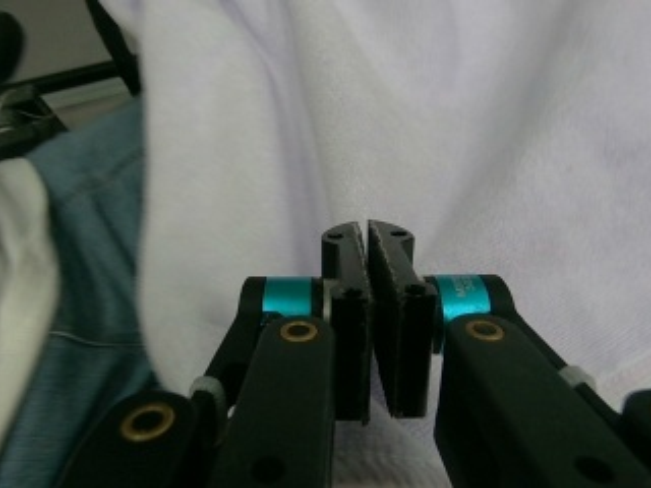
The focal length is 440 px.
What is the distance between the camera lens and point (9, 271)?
24.5cm

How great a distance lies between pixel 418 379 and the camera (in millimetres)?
84

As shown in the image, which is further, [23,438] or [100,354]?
[100,354]

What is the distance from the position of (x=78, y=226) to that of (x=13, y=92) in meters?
1.047

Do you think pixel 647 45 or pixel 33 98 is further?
pixel 33 98

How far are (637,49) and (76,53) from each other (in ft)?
5.042

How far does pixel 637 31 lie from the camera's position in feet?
0.698

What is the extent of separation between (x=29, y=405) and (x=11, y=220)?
11.9 cm

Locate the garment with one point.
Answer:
(546, 153)

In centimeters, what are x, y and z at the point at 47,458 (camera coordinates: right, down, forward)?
(-13.7, 10.6, 21.3)

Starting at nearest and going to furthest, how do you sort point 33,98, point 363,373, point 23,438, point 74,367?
point 363,373 < point 23,438 < point 74,367 < point 33,98

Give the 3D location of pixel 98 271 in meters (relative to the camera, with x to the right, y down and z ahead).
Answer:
(-0.154, 0.019, 0.297)

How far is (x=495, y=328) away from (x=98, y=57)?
1.543 metres

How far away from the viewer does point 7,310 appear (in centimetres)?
23.1

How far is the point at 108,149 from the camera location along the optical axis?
0.343m

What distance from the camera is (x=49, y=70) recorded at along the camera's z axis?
4.257ft

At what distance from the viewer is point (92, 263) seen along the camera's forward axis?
299mm

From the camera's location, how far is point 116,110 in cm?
38.1
